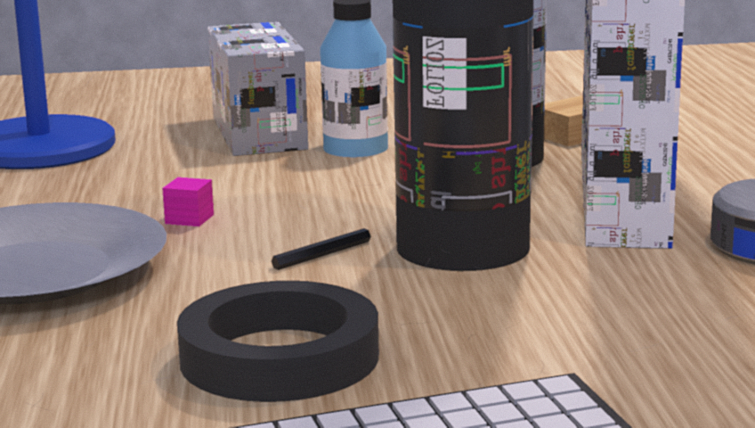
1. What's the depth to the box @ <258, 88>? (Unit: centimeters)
114.9 centimetres.
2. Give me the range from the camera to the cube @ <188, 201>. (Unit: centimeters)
99.6 centimetres.
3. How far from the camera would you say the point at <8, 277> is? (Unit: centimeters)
90.3 centimetres.
